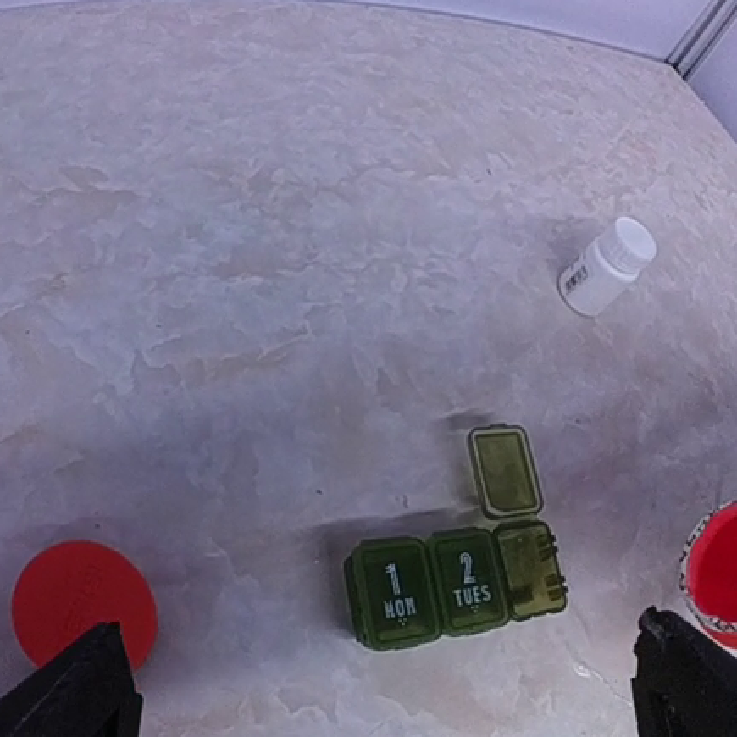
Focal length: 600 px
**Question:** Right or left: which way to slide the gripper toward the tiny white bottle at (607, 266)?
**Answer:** right

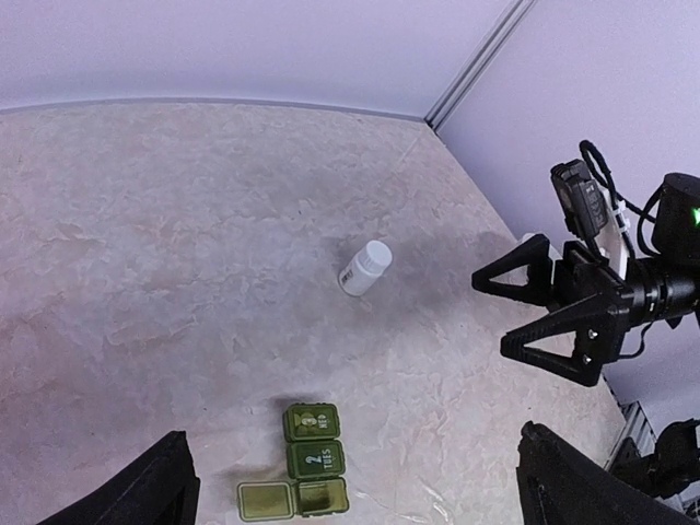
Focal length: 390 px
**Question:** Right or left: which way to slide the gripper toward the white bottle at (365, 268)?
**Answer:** right

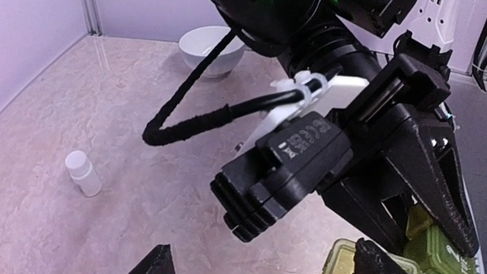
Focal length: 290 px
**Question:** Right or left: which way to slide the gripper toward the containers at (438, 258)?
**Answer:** right

